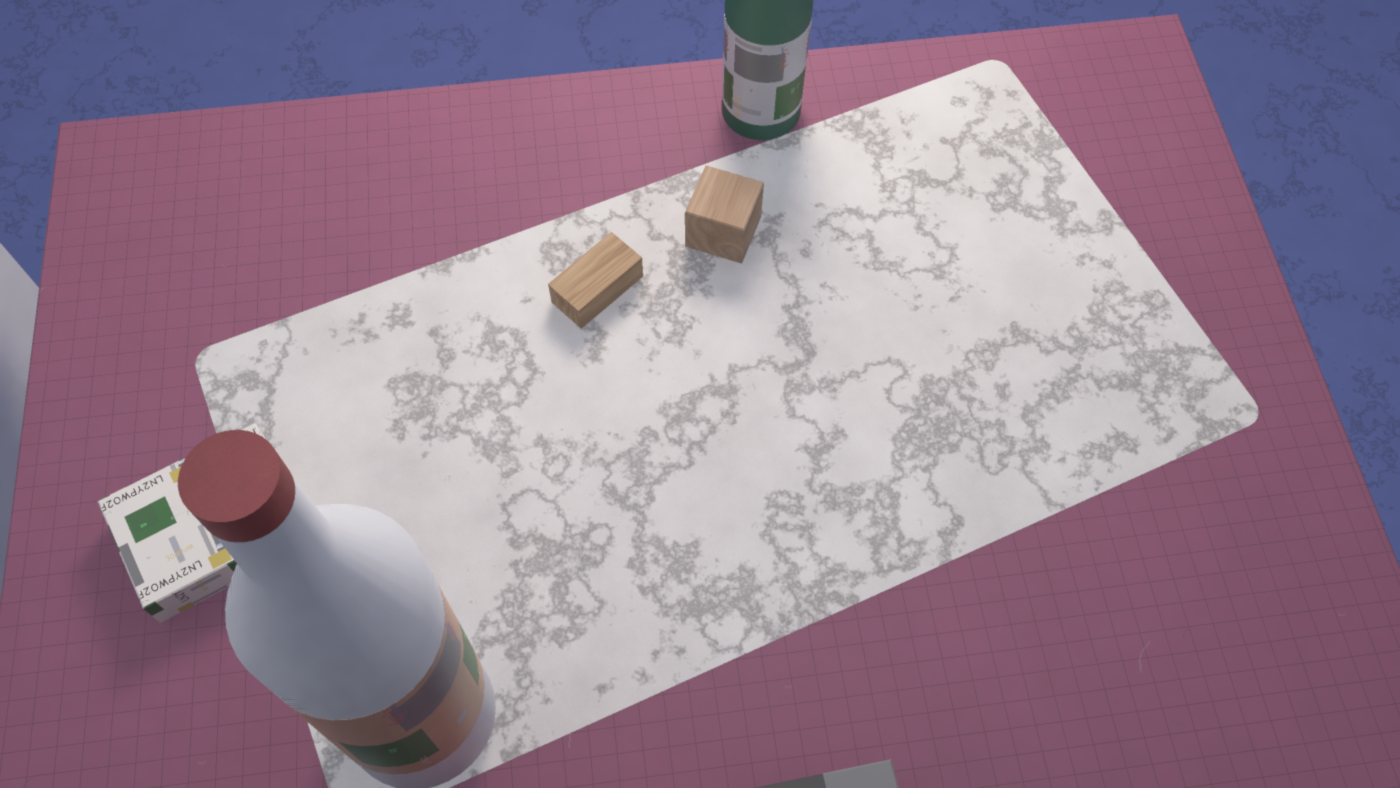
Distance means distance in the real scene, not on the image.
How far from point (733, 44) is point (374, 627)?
0.434m

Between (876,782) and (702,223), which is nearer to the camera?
(876,782)

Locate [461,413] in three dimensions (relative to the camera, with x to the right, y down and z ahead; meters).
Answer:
(-0.136, 0.011, 0.725)

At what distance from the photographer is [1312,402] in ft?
2.398

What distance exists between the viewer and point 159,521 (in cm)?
66.7

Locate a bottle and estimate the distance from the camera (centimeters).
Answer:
(341, 617), 44.5 centimeters

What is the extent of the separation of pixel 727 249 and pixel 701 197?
1.40 inches

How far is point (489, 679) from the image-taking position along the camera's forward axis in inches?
25.57

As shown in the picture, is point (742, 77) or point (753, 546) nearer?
point (753, 546)

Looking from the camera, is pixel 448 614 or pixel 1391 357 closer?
pixel 448 614

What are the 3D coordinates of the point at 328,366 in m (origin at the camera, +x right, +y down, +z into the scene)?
(-0.215, -0.016, 0.738)

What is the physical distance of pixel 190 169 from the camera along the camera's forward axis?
0.802m

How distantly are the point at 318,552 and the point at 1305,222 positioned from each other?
4.901ft

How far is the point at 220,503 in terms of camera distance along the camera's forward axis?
1.231 ft

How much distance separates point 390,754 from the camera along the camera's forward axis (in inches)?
21.91

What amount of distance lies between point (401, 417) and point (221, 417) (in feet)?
0.334

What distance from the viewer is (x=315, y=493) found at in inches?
27.63

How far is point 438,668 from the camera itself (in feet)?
1.694
